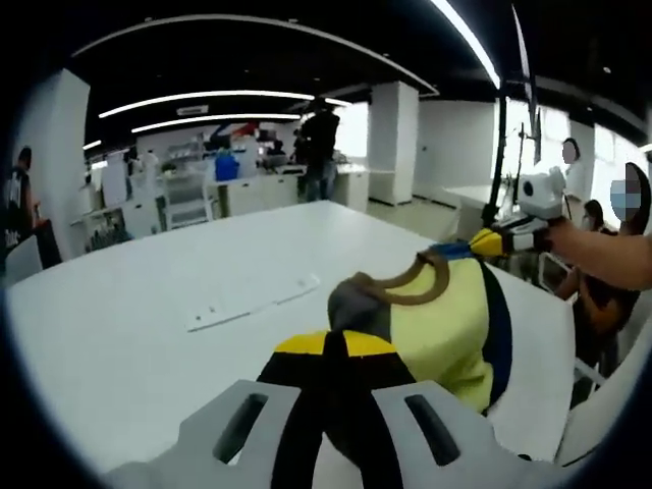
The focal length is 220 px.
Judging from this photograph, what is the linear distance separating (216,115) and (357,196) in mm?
4889

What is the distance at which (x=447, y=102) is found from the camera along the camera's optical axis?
3570 mm

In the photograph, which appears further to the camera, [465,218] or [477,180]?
[477,180]

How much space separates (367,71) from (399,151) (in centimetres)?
176.0

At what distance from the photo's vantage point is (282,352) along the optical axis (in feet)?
0.29

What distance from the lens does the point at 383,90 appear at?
3.54 m

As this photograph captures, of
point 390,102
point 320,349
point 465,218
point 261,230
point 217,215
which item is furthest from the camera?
point 390,102

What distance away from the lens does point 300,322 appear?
0.35 metres

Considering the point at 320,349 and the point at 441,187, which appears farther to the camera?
the point at 441,187

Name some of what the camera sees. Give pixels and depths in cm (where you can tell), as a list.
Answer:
- garment [440, 328]
- white worktop [132, 326]
- template [253, 303]: 38.5 cm

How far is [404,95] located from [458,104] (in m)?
1.29

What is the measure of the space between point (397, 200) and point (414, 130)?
155.0 cm

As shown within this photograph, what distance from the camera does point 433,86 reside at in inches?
128.55

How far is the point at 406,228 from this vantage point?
3.02m

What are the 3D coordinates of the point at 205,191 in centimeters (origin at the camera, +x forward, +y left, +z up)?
(176.5, 123.2, 47.9)

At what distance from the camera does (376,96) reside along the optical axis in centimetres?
370.5

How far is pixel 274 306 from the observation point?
1.257ft

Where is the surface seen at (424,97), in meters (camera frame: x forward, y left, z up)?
(3.918, -2.093, 3.355)
